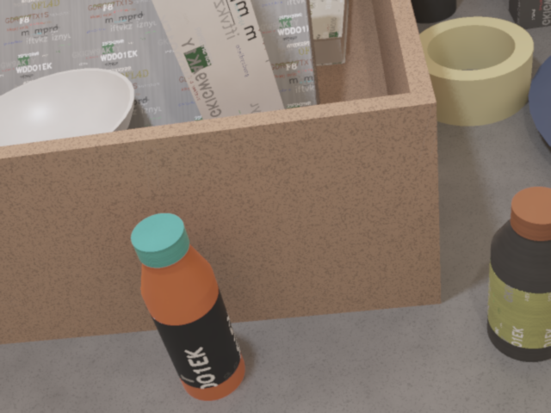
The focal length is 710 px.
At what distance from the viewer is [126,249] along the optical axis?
466 mm

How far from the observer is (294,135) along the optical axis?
400 mm

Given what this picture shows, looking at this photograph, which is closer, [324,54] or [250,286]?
[250,286]

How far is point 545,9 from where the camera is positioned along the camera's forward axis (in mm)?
715

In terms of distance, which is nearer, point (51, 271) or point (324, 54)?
point (51, 271)

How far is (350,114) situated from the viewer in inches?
15.34

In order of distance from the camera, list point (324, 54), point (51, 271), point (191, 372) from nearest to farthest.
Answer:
point (191, 372), point (51, 271), point (324, 54)

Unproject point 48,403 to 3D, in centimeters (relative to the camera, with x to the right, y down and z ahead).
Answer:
(-15.6, 13.6, 49.1)

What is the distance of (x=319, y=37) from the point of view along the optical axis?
72.1cm

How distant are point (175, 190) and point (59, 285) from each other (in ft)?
0.41

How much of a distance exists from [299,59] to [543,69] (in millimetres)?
231

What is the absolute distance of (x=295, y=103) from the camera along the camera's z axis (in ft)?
1.87

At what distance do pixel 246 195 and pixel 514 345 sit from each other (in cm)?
19.1

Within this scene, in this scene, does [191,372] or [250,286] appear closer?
[191,372]

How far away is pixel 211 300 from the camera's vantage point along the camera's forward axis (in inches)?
16.53

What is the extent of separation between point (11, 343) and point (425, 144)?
0.34 meters

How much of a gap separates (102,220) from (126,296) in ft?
0.24

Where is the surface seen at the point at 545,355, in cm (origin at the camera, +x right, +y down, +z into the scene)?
(16.9, 9.3, 44.7)

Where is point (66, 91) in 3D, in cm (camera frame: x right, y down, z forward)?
(-17.4, -9.6, 59.7)

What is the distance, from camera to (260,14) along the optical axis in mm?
588

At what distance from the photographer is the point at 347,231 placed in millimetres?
451

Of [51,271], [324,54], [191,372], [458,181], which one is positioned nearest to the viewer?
[191,372]

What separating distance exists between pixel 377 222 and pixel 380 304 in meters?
0.08
